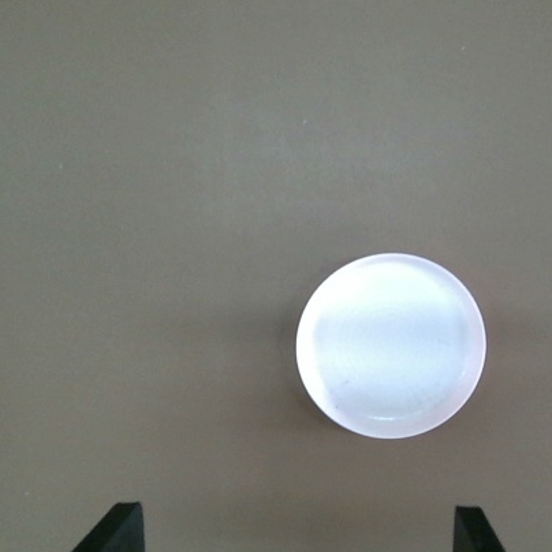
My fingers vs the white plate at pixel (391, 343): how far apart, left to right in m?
right 0.068 m
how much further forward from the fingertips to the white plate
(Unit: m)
approx. 0.371 m
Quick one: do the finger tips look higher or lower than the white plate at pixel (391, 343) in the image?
lower
